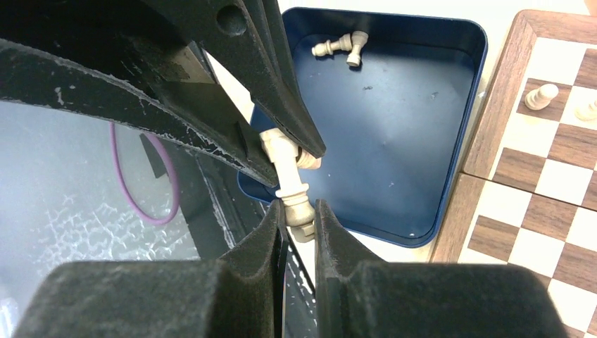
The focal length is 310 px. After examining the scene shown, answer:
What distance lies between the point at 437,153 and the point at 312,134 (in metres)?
0.19

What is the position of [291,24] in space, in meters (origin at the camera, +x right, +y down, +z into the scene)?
(-0.013, -0.147, 0.300)

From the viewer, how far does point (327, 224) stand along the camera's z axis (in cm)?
10.7

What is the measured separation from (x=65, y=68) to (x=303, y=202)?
0.316 feet

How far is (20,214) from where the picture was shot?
1.554 feet

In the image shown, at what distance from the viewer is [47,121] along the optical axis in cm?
46.2

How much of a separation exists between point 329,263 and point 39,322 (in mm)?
54

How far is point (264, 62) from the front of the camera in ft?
0.33

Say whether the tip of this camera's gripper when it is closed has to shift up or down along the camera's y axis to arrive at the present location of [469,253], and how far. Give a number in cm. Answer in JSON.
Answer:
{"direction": "down", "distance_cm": 5.0}

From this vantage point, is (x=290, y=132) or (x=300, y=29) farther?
(x=300, y=29)

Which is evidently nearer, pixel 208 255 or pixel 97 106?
pixel 97 106

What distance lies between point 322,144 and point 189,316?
119 millimetres

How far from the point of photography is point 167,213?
38.1cm

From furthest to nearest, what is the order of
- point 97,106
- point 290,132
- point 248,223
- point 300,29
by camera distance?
point 248,223 > point 300,29 > point 290,132 > point 97,106

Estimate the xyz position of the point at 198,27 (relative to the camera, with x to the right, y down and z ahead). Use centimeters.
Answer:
(-2.9, -4.0, 8.3)

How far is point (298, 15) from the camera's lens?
0.29 meters

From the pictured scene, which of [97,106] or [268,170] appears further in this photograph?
[268,170]

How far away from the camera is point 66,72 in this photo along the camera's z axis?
0.08 meters

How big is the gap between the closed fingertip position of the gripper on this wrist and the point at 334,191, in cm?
17.0

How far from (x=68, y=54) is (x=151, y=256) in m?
0.36

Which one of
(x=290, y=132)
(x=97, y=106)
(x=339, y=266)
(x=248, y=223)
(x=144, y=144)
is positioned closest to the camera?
(x=339, y=266)

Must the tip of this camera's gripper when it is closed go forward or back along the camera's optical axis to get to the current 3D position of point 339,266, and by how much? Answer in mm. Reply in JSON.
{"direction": "back", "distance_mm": 79}

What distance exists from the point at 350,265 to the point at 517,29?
10.95 inches

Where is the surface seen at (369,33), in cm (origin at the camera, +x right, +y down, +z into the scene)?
(6.4, -13.6, 29.5)

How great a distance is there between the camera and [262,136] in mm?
143

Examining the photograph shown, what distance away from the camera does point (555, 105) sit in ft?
0.78

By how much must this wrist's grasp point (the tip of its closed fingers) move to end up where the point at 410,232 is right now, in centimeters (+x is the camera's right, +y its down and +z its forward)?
(10.2, 4.0, 14.0)
